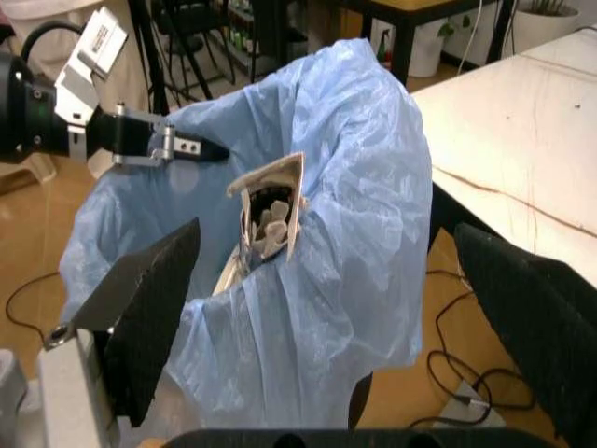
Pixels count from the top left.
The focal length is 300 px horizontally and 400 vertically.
1. Camera distance of the surface at x=529, y=102? (in m)
0.441 m
2. Depth estimate for the surface at x=34, y=204, please. (in m)
1.644 m
3. Depth to the surface at x=557, y=252, please. (in m)
0.260 m
4. Give me the depth of the surface at x=450, y=34. (in m)
2.378 m
5. What's the straight distance from the surface at x=585, y=155 over to the surface at x=529, y=102? (in m)
0.118 m
6. the depth at the surface at x=67, y=128? (in m)
0.290 m
7. What is the distance between the camera and the surface at x=553, y=190? (in m)
0.312 m
8. How far would I have to move to get from the surface at x=34, y=204 to the surface at x=67, y=128 in a straight line? (in m)
1.819 m
